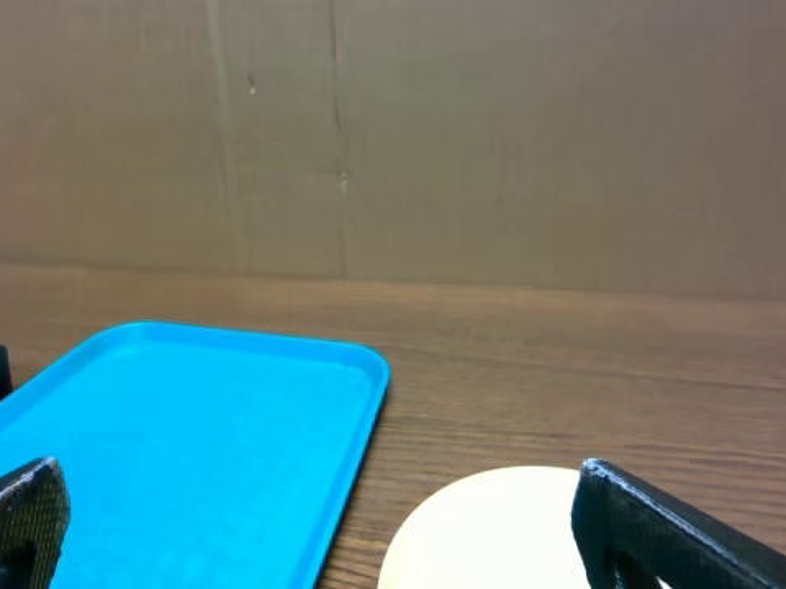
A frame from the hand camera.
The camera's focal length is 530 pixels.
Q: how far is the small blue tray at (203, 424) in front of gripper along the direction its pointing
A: 255 mm.
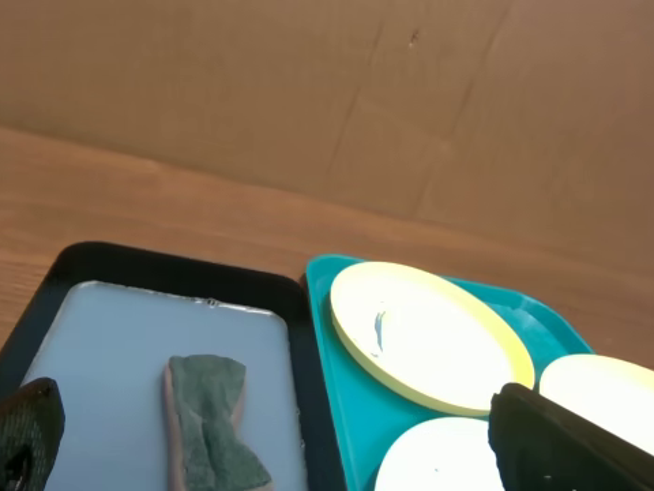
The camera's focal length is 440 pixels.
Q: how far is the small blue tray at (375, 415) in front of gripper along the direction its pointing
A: 163 mm.
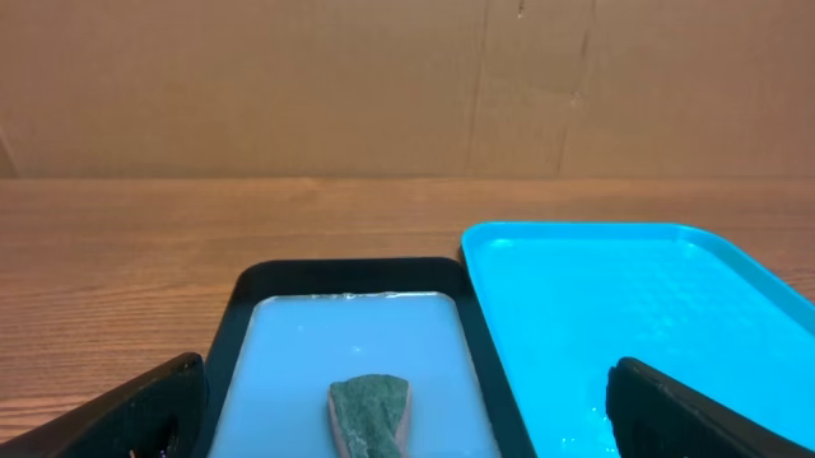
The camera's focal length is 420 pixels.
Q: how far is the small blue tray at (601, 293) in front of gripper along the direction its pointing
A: 255 mm.
